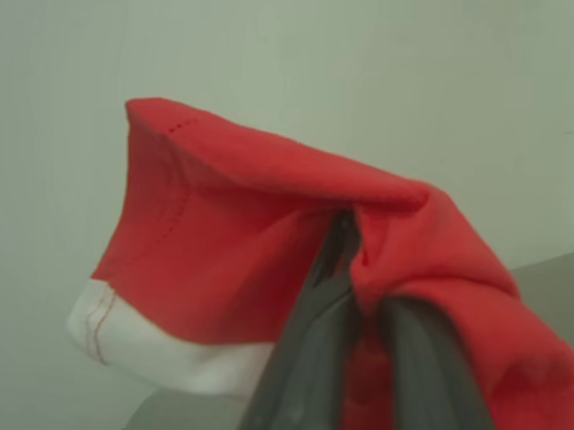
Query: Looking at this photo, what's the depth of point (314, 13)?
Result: 55.8 centimetres
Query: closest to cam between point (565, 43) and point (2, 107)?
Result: point (2, 107)
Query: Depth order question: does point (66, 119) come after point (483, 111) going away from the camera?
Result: nope
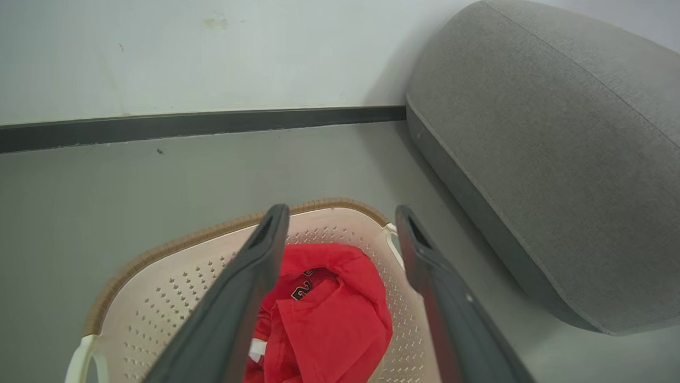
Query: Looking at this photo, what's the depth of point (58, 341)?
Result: 26.8 centimetres
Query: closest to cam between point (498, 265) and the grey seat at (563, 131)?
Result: the grey seat at (563, 131)
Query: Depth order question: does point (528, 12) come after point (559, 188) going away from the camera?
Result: yep
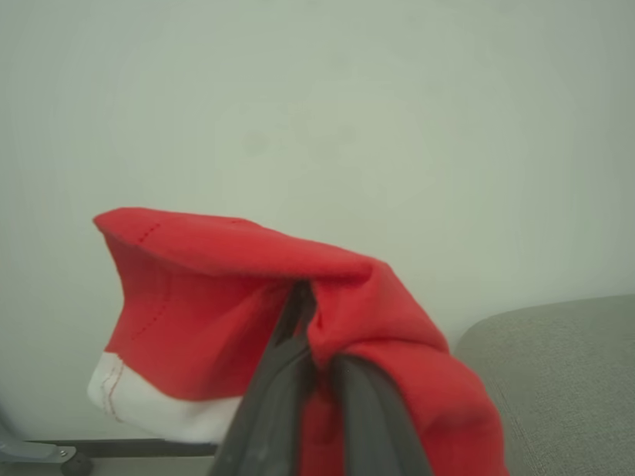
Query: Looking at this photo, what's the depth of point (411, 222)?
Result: 55.8 centimetres
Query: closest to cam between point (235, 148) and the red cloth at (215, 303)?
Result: the red cloth at (215, 303)
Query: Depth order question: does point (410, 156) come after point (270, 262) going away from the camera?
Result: yep
